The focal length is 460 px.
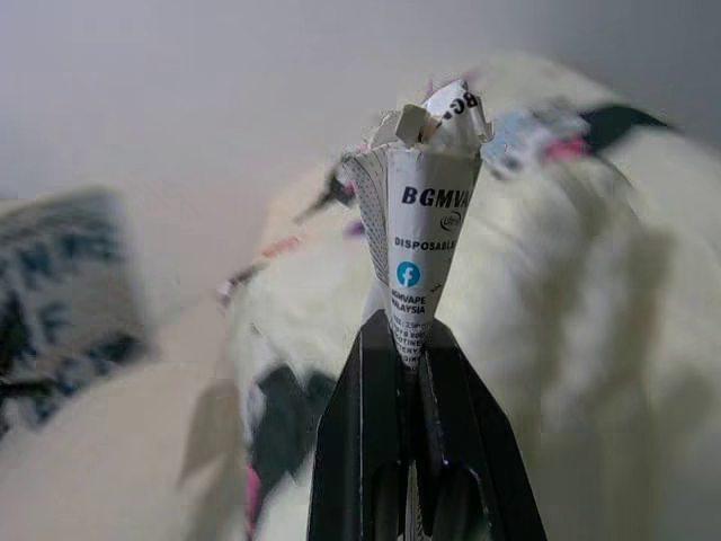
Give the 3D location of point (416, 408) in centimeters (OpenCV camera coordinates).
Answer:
(1.0, 2.5, 8.0)

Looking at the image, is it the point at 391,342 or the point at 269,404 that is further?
the point at 269,404

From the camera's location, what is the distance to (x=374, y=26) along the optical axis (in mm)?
832

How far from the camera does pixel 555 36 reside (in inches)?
32.64

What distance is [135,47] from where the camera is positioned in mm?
876

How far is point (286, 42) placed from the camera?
0.854m

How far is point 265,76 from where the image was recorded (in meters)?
0.884

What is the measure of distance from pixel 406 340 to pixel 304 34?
88.8 centimetres

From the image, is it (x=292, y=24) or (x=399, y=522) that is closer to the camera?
(x=399, y=522)

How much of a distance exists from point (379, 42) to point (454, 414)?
886 mm

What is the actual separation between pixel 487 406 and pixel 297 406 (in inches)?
8.36

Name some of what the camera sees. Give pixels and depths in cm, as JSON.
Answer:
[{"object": "crumpled paper wrapper", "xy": [419, 214], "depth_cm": 6.9}]

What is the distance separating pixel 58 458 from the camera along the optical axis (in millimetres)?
824

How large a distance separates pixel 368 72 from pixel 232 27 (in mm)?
266

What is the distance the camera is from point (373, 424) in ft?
0.230

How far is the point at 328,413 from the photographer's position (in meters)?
0.076

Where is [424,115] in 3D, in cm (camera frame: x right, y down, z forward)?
(1.0, -2.2, 6.9)

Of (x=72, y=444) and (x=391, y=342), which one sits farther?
(x=72, y=444)
